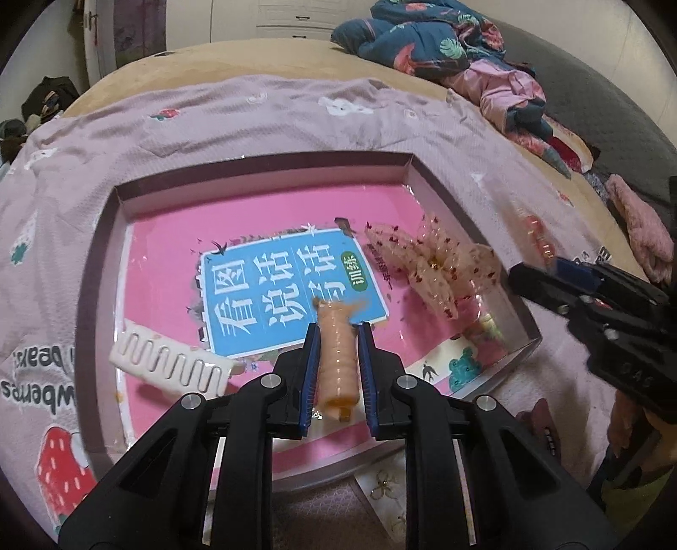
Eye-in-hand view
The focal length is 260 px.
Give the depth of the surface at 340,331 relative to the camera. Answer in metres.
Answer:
0.112 metres.
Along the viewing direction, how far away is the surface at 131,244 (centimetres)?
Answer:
16.8 centimetres.
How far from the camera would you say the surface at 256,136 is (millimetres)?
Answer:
260 millimetres.
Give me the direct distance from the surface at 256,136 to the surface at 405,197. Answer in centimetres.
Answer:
18.2 centimetres.
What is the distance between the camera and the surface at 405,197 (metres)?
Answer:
0.264 metres.
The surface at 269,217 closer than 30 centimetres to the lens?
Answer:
Yep.
